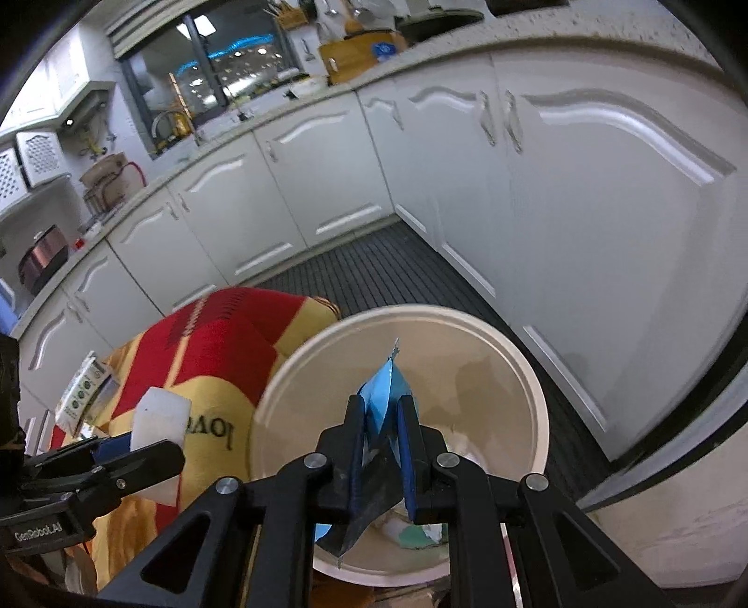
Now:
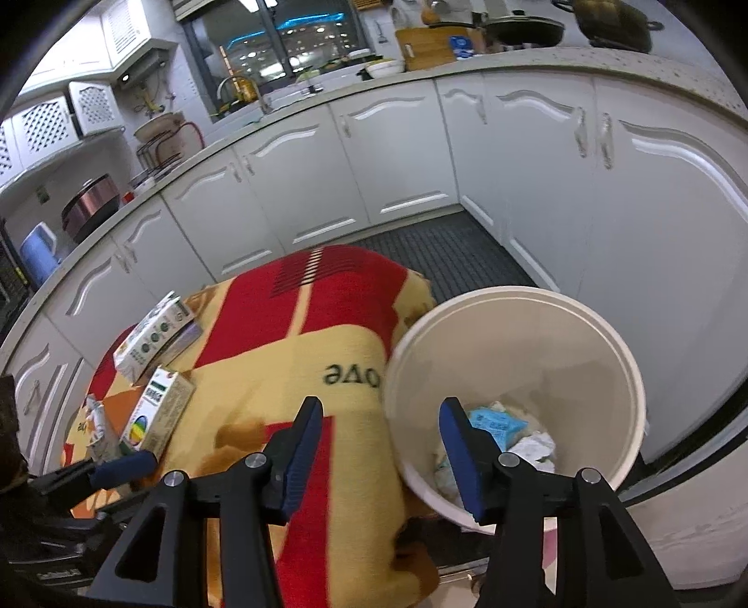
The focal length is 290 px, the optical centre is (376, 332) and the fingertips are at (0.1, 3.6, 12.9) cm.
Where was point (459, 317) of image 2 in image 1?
[336, 347]
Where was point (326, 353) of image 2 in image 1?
[184, 405]
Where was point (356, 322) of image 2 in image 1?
[211, 371]
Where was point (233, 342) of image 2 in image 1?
[134, 395]
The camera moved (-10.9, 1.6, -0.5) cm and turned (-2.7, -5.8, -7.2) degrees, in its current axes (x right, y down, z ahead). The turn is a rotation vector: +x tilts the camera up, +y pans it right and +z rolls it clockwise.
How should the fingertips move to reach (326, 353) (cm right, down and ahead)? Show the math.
Same point in image 1: (184, 405)
Lens distortion: too large to triangulate
Depth ≈ 22.5 cm
Right of the camera = (x − centre x) × depth / focal length = (326 − 376) × 22.5 / 290 = -3.9 cm
Down from the camera = (y − centre y) × depth / focal length = (353 − 332) × 22.5 / 290 = 1.6 cm
From the fingertips = (right, down, depth) − fingertips = (-3.9, 1.6, 22.5) − (0.1, 3.6, 12.9) = (-4.0, -2.0, 9.6) cm
Between the fingers? no
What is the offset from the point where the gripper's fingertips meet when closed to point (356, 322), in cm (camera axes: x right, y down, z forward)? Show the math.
Same point in image 1: (211, 371)
Lens distortion: too large to triangulate
Depth ≈ 24.4 cm
Right of the camera = (x − centre x) × depth / focal length = (356 − 376) × 24.4 / 290 = -1.7 cm
Down from the camera = (y − centre y) × depth / focal length = (322 − 332) × 24.4 / 290 = -0.8 cm
From the fingertips = (right, down, depth) − fingertips = (-1.7, -0.8, 24.4) − (0.1, 3.6, 12.9) = (-1.8, -4.4, 11.5) cm
Between the fingers? no
